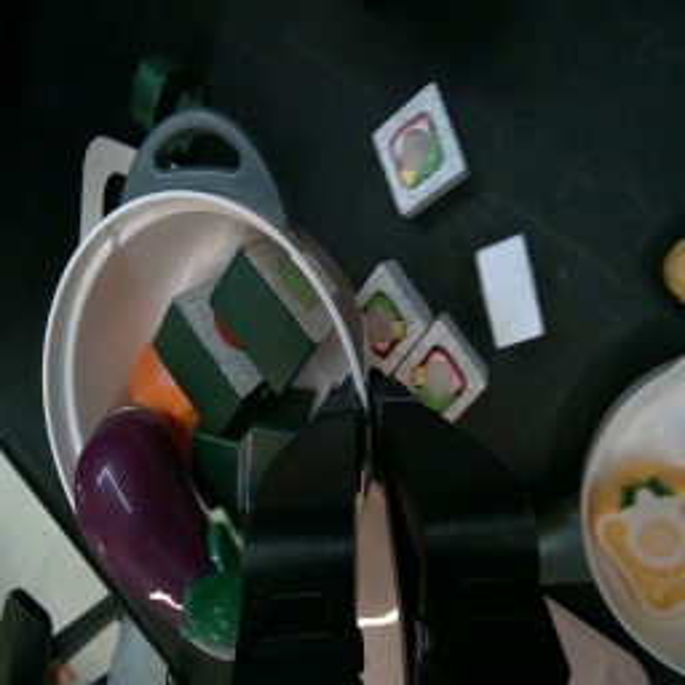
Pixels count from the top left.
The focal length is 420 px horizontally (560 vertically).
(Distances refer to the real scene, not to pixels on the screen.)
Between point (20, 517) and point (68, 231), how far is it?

152.2 centimeters

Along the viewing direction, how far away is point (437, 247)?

24.2 centimeters

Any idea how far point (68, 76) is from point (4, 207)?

13.1 centimeters

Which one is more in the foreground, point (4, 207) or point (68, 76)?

point (68, 76)

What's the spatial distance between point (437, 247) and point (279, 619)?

19.8 centimeters

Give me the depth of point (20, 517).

146.7 centimeters

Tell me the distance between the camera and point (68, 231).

36.7 centimeters

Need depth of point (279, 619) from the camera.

7.1 centimeters

